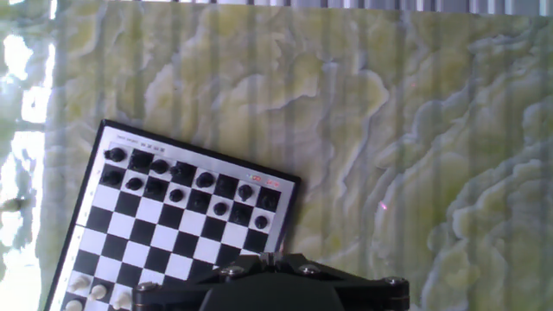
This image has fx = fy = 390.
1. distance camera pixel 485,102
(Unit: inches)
About 16.9 inches
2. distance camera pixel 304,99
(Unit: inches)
About 16.6 inches
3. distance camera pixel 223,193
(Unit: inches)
About 15.8 inches
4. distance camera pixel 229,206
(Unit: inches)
About 15.8 inches
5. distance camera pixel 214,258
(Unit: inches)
About 15.8 inches
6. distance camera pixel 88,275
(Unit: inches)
About 15.6 inches
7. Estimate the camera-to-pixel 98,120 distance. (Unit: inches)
About 16.2 inches
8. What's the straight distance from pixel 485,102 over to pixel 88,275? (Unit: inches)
About 17.9 inches
